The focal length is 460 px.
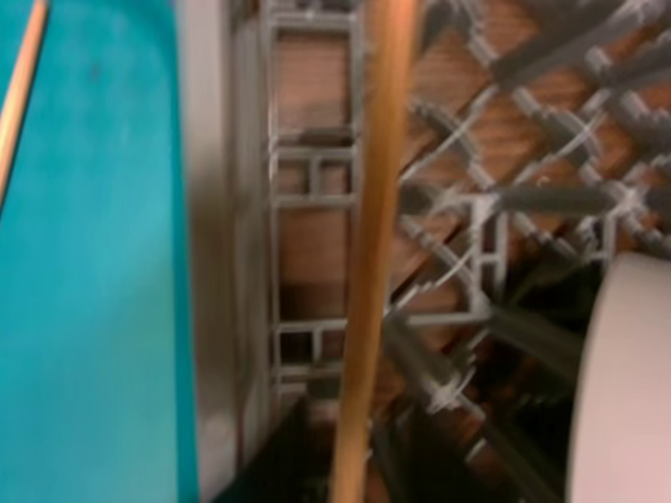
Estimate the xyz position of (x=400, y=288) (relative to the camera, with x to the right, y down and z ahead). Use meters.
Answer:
(0.029, 0.016, 0.201)

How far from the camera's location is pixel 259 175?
191mm

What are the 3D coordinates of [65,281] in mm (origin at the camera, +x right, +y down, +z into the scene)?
(-113, 13, 194)

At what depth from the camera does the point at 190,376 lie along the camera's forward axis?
0.662ft

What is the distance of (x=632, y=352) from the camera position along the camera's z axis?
0.381ft

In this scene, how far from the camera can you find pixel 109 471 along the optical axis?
203 mm

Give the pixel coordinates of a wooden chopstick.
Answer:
(375, 236)

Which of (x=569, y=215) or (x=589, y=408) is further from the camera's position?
(x=569, y=215)

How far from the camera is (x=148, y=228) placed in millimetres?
195

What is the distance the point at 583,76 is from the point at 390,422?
0.179 metres

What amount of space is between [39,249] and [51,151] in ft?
0.133

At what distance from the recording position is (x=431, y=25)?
18.9cm

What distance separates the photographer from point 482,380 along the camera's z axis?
206 millimetres

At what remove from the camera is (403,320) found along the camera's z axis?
199 mm

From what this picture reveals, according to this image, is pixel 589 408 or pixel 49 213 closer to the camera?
pixel 589 408

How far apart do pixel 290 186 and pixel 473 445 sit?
14.5cm

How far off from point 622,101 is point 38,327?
27.3 centimetres
